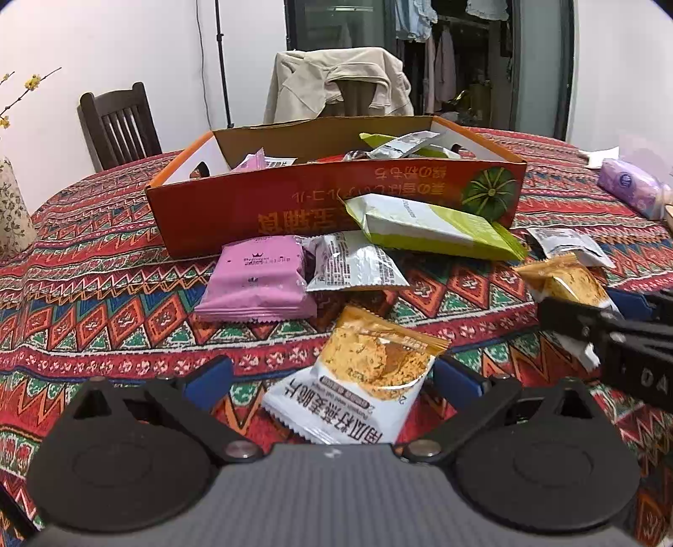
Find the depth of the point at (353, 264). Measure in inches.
8 in.

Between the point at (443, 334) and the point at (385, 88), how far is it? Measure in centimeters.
114 cm.

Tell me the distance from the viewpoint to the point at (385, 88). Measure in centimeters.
103 cm.

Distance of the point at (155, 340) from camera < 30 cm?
Yes.

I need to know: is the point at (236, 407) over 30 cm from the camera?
No.

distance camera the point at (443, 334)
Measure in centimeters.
18 cm.

